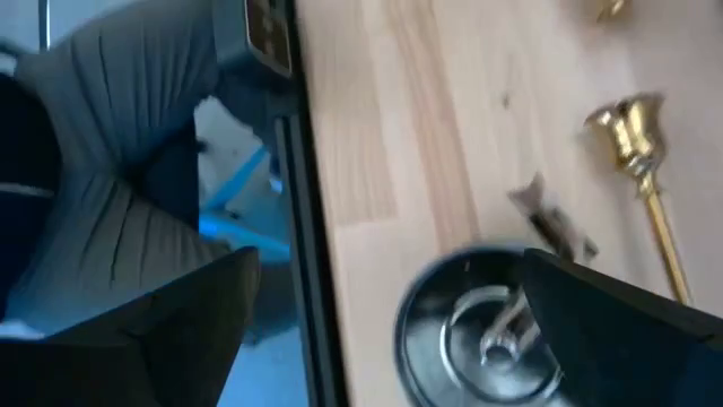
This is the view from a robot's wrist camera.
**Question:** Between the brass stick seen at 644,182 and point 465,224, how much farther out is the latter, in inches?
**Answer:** Just about 1.9 in.

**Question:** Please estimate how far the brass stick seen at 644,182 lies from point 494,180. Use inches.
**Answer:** roughly 2.8 in

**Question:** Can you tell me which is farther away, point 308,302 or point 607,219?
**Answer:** Point 308,302 lies farther out.

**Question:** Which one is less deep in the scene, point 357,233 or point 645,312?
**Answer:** The closer one is point 645,312.

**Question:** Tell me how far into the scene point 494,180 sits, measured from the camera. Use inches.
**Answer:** It's 8.4 in away.

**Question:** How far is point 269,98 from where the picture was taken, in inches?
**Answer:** Estimated at 10.4 in.

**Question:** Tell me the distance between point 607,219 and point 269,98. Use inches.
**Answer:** 8.9 in or so.

